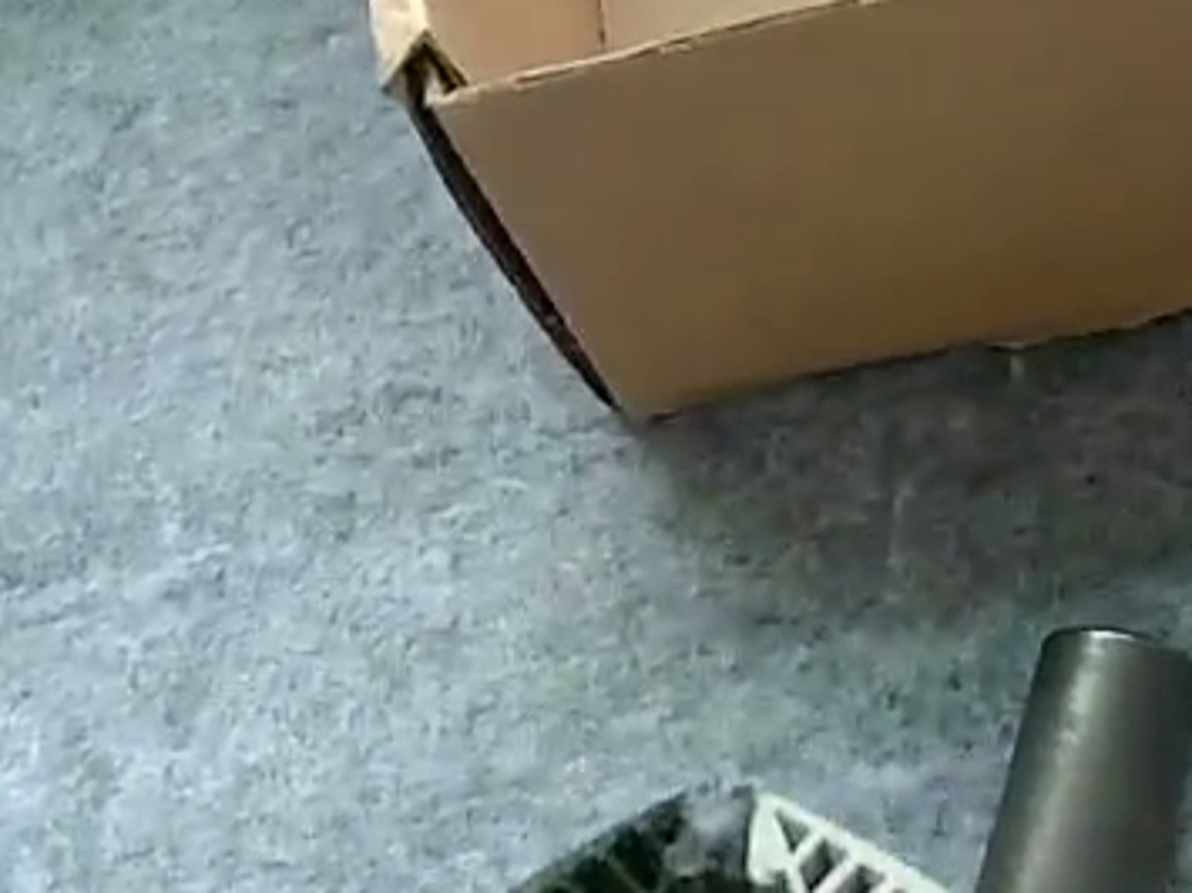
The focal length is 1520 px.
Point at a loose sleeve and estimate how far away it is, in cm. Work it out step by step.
Location: (1096, 790)
Endpoints: (1007, 785), (1178, 832)
Size in pixels = √((1178 - 1007)² + (832 - 785)²) = 177 px
Real size ≈ 1.7 cm
Depth = focal length × real size / size in pixels = 1520 × 1.7 / 177 = 14.6 cm
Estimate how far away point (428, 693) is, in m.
0.17
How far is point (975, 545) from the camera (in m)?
0.17
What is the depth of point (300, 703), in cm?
17.1
